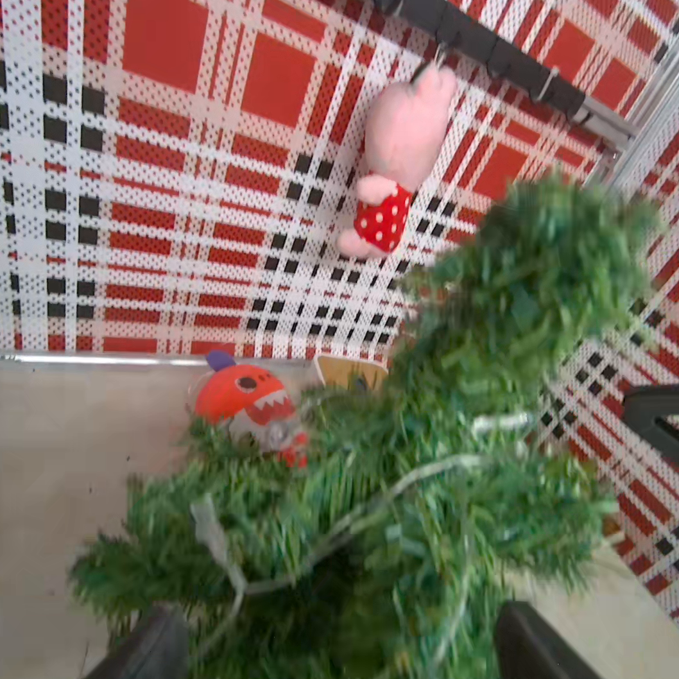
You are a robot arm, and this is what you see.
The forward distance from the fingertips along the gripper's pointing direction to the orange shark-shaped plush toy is 34 cm.
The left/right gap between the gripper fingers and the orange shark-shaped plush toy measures 10 cm left.
